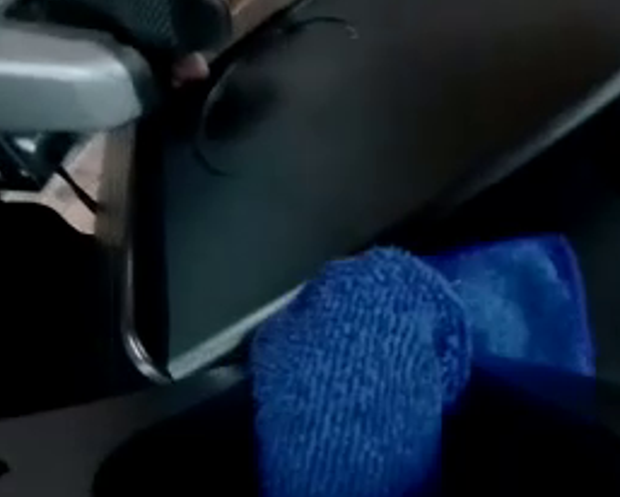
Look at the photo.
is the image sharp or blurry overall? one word Blurry
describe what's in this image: A dim close-up of fuzzy blue cloth in front of a dark flat panel with a lighter edge, with a grey object at the upper left.
Check which of the blue cloth at [353, 389] and the surface at [597, 322] is farther from the camera. the surface at [597, 322]
Which is at less depth: the surface at [382, 129] or the surface at [546, 136]? the surface at [546, 136]
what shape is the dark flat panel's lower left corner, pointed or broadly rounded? pointed, fairly sharp
